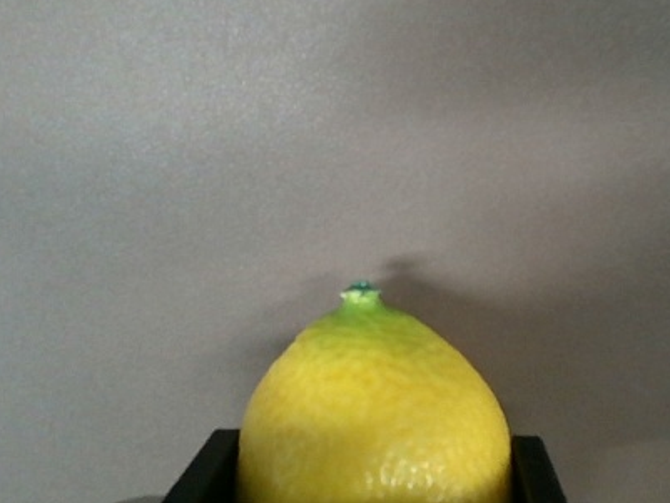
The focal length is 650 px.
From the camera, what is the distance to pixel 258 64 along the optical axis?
0.499 ft

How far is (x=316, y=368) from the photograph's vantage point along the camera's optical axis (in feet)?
0.459

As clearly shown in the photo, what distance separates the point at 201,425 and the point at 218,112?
3.40 inches

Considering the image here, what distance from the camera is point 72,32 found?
0.159m

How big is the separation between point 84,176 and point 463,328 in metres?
0.102

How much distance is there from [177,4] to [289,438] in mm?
100

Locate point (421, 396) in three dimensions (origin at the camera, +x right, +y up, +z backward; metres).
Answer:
(0.018, -0.030, -0.133)

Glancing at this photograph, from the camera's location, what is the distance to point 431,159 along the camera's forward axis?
14.9 cm

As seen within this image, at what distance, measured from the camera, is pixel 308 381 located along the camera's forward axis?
138 millimetres

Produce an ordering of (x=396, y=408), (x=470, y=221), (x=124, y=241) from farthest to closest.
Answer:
(x=124, y=241) → (x=470, y=221) → (x=396, y=408)

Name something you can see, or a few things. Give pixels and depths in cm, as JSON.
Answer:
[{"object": "yellow lemon", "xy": [375, 472], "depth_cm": 12.4}]

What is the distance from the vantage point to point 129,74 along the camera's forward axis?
0.159 meters

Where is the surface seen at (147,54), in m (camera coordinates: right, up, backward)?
(-0.043, 0.046, -0.157)

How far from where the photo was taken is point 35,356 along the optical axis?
7.47 inches

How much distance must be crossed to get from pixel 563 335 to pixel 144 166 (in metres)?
0.112

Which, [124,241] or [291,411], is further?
[124,241]

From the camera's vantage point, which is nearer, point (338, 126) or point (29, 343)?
point (338, 126)

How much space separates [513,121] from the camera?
14.3 cm
